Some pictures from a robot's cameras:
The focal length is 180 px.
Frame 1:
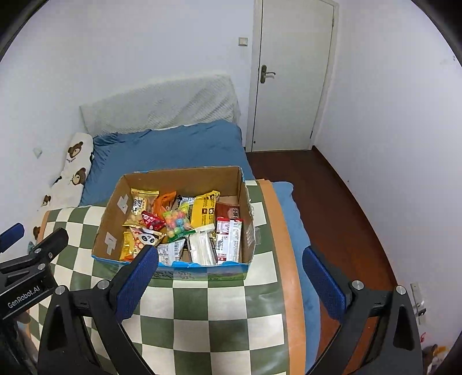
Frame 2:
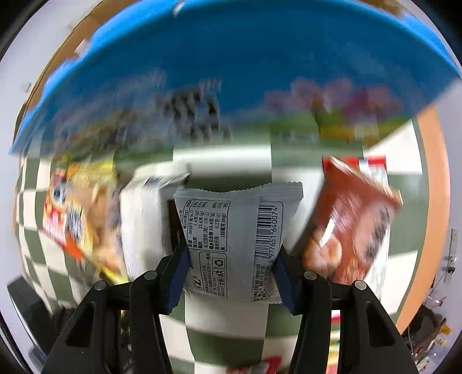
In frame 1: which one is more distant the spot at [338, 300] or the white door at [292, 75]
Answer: white door at [292, 75]
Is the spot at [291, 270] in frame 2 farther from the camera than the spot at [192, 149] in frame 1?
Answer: No
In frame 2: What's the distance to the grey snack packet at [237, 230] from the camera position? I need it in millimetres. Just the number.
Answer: 94
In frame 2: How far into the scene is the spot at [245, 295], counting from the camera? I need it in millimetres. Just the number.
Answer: 107
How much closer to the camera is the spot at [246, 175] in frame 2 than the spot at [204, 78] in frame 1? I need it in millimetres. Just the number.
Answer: 1187
